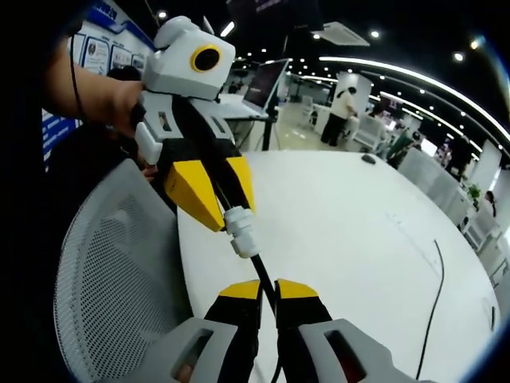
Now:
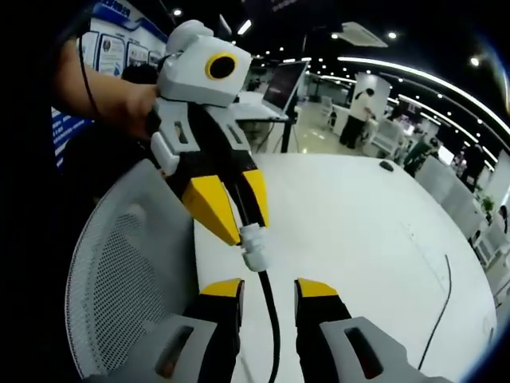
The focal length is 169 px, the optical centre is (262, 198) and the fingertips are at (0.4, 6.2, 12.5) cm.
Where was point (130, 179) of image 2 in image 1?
[114, 176]
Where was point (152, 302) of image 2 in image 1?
[141, 307]
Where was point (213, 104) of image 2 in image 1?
[197, 96]
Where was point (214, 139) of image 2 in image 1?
[198, 127]
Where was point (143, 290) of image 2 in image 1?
[132, 294]
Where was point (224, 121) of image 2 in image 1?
[207, 113]
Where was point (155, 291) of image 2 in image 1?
[143, 295]
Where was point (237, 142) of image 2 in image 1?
[221, 131]
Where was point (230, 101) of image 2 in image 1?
[213, 96]
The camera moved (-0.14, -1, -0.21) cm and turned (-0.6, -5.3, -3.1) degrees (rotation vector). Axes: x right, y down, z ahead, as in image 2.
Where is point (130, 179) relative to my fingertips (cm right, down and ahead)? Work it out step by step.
Match in image 1: (114, 176)
Lens distortion: too large to triangulate
Depth by eye ~ 20.5 cm
Right of the camera ~ -20.9 cm
Down from the camera ~ -3.0 cm
From the fingertips = (right, down, depth) - fingertips = (-20.9, -3.0, 20.5) - (0.4, 6.2, 12.5) = (-21.3, -9.2, 8.0) cm
Between the fingers? no
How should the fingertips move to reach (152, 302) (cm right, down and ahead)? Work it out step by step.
Match in image 1: (141, 307)
Lens distortion: too large to triangulate
Depth by eye ~ 15.6 cm
Right of the camera ~ -14.5 cm
Down from the camera ~ 13.7 cm
From the fingertips = (right, down, depth) - fingertips = (-14.5, 13.7, 15.6) - (0.4, 6.2, 12.5) = (-14.9, 7.5, 3.1) cm
Between the fingers? no
